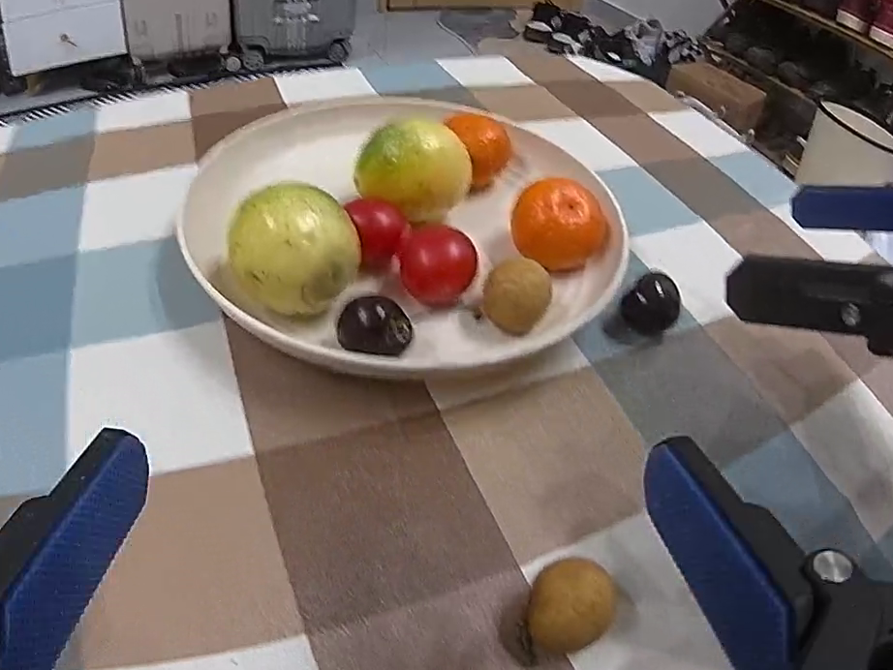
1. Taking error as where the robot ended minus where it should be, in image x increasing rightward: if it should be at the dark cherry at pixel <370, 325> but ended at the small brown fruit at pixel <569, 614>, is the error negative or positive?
positive
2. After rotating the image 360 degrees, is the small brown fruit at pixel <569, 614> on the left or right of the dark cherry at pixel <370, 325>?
right
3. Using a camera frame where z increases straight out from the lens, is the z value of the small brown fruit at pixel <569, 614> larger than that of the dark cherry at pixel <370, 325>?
no
